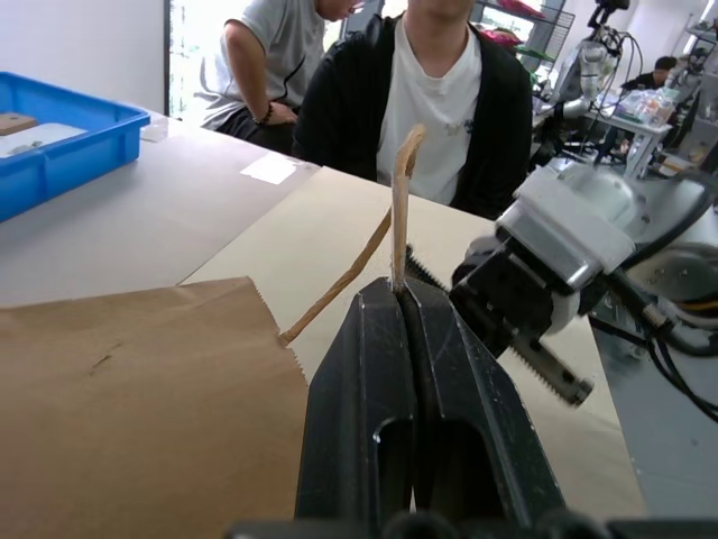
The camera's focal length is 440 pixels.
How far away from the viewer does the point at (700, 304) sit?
271 mm
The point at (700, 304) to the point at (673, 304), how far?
14 mm
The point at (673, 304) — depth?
278 mm
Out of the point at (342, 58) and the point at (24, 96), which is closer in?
The point at (24, 96)
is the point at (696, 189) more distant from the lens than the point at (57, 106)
No
